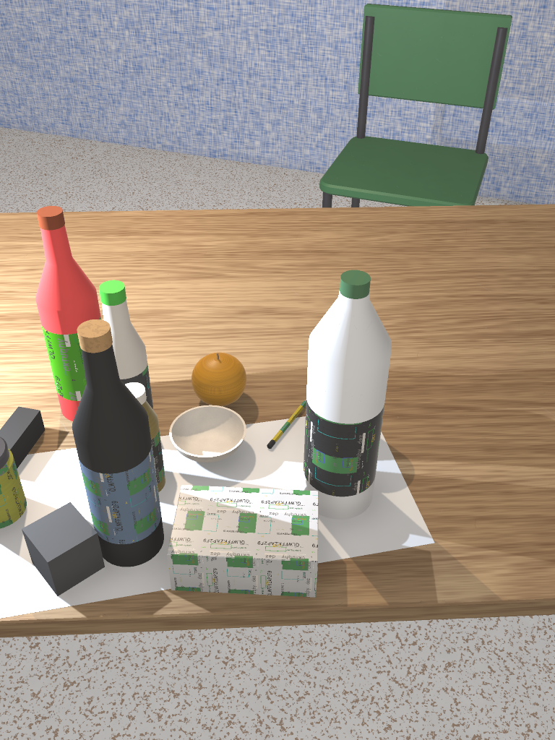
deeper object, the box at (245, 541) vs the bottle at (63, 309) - The bottle.
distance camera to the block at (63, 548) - 77.2 centimeters.
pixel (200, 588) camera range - 79.5 centimeters.
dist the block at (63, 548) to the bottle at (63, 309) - 29.6 centimeters.
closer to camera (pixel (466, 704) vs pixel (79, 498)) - Pixel (79, 498).
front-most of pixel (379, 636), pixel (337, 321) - Pixel (337, 321).
